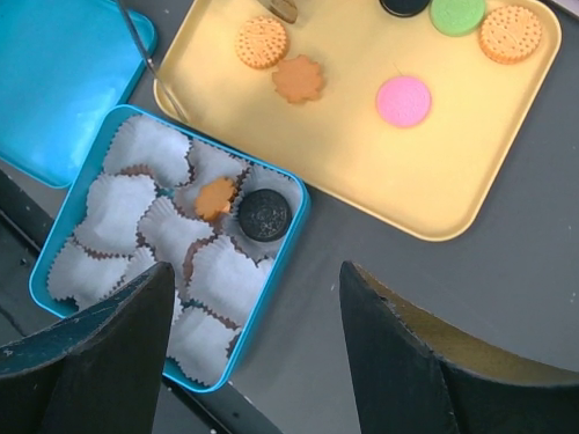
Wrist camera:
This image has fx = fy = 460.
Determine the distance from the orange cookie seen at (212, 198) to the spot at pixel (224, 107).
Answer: 88 millimeters
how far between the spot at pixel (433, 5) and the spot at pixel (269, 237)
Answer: 240 millimeters
